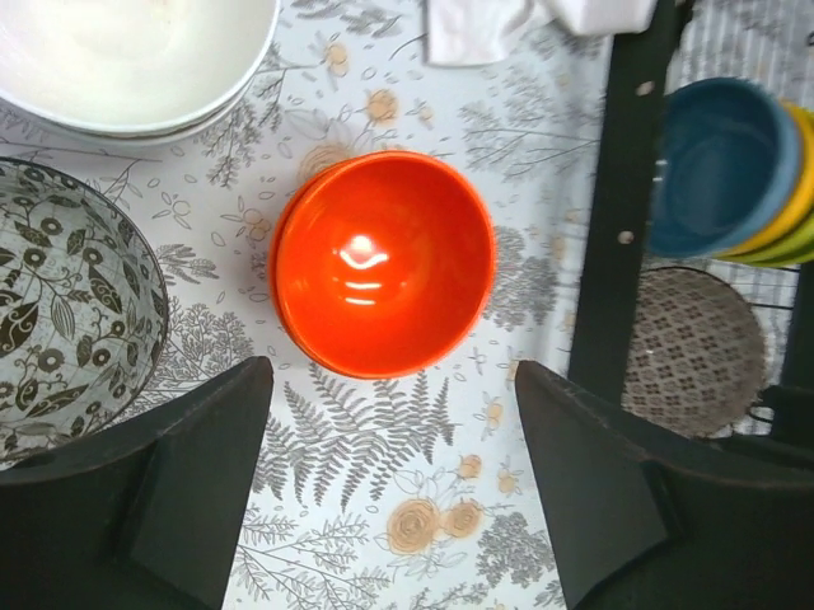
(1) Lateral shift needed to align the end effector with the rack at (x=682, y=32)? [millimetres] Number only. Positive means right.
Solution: +176
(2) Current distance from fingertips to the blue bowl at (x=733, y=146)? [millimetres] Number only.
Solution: 317
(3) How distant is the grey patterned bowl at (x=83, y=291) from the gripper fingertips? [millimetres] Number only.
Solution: 174
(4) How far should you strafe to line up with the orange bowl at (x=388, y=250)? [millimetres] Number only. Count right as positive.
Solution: -4
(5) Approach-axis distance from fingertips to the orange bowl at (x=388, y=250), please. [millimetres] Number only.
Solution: 119
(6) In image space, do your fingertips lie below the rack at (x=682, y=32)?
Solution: yes
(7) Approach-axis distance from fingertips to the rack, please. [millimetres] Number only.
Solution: 245
